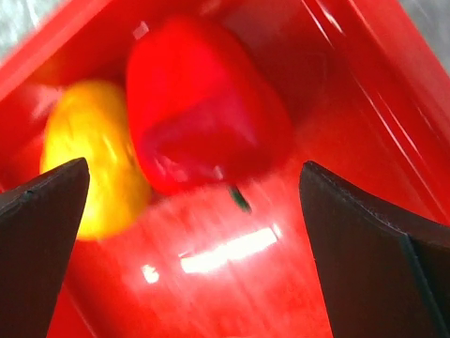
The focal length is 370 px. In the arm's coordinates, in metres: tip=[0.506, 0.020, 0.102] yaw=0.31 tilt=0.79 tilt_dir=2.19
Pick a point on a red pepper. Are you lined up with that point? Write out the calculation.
Red pepper: pixel (210, 123)
Where the gripper would land if lowered vertically: (200, 162)
Error right in the image ≈ 0.004 m
Error up in the image ≈ 0.016 m
Image right, in the arm's axes = (cos(yaw), sin(yaw)) = (cos(0.31), sin(0.31)) = (0.952, 0.305)
Image up, in the arm's axes = (-sin(yaw), cos(yaw)) = (-0.305, 0.952)
Move = error right × image right + error up × image up = 0.004 × (0.952, 0.305) + 0.016 × (-0.305, 0.952) = (-0.001, 0.016) m
New position = tip + move = (0.506, 0.020) + (-0.001, 0.016) = (0.505, 0.036) m
Length of the move = √((-0.001)² + 0.016²) = 0.016 m
Lined up (within 0.02 m)? 0.016 < 0.02, so yes
